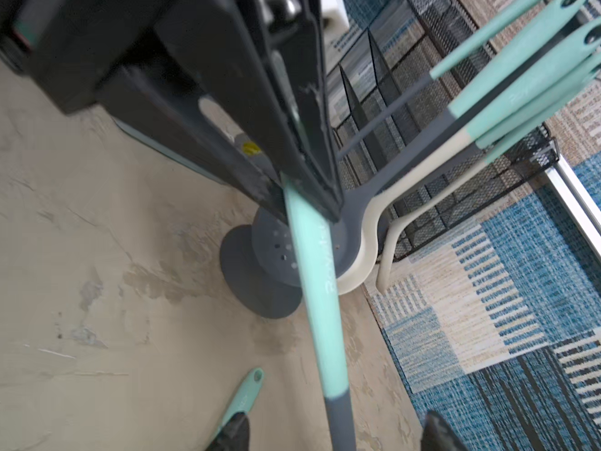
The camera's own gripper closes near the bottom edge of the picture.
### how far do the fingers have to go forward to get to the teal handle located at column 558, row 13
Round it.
8 inches.

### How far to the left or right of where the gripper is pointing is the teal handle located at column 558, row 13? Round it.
6 inches to the right.

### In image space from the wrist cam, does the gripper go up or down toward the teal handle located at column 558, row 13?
Up.

